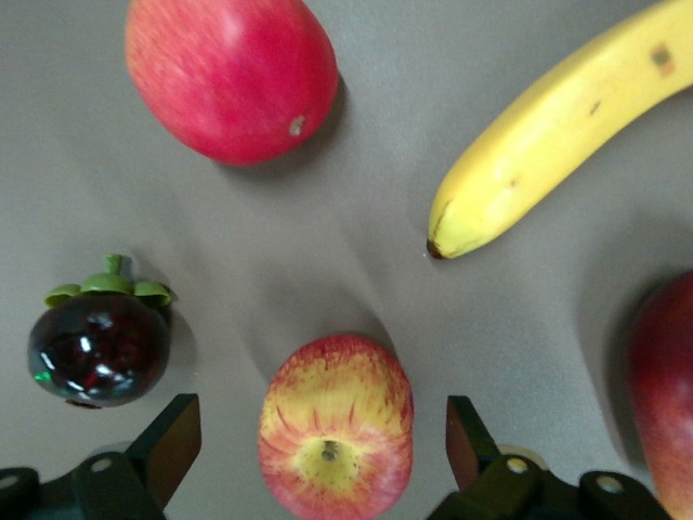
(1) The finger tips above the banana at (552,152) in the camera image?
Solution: No.
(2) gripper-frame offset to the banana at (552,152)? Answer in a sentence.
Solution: Move 88 mm to the right, 105 mm up and 6 mm forward.
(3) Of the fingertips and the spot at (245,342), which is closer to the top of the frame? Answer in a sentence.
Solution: The spot at (245,342) is closer to the top edge than the fingertips.
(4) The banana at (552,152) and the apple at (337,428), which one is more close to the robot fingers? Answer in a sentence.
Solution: I'd say the apple.
